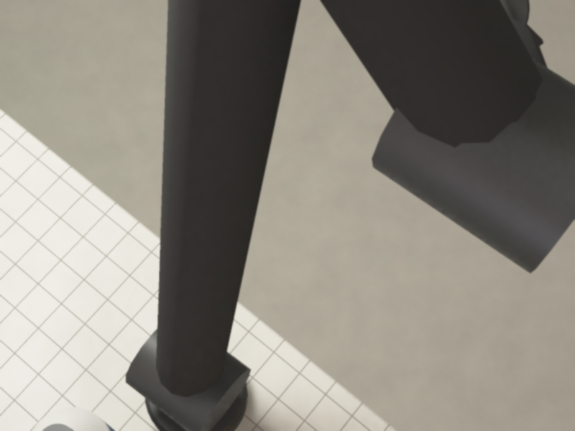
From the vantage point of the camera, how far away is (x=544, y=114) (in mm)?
333

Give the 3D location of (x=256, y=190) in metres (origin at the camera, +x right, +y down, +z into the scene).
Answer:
(-0.016, -0.013, 0.481)

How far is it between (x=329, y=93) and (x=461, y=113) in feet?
4.629

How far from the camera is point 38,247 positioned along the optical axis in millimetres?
906

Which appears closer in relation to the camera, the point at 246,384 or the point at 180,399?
the point at 180,399

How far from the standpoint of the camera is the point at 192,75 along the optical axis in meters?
0.384

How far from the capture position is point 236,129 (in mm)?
412

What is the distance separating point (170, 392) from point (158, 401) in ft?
0.059

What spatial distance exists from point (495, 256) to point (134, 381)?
1.005m

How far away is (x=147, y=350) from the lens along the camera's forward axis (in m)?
0.729

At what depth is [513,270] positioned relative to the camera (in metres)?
1.607

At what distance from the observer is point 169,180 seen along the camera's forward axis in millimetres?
468

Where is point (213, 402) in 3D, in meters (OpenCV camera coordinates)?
(-0.057, 0.145, 0.715)

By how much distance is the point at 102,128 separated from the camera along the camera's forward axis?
5.552 ft

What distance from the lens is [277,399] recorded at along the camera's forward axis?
0.857 metres

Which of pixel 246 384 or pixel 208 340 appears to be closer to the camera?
pixel 208 340

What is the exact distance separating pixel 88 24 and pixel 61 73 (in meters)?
0.116

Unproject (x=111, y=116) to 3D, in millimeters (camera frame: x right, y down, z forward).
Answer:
(-324, -184, 1702)

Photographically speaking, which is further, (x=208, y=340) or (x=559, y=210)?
(x=208, y=340)

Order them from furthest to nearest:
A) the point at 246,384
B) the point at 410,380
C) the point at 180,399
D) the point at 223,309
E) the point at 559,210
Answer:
1. the point at 410,380
2. the point at 246,384
3. the point at 180,399
4. the point at 223,309
5. the point at 559,210

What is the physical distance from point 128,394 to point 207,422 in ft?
0.507

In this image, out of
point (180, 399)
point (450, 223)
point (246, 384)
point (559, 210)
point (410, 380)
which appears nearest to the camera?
point (559, 210)

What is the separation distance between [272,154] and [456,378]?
1.682ft
